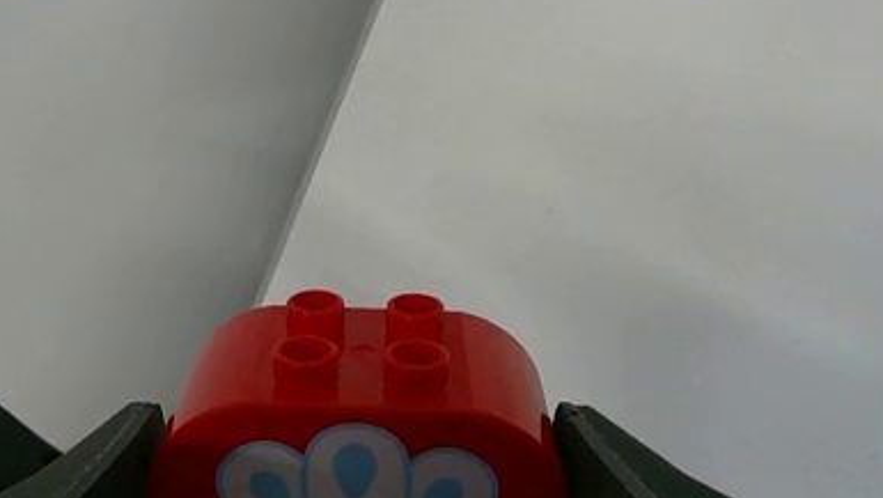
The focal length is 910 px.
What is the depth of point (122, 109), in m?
0.541
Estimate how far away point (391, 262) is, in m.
0.453
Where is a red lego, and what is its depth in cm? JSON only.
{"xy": [356, 462], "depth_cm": 12.5}
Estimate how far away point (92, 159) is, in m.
0.544
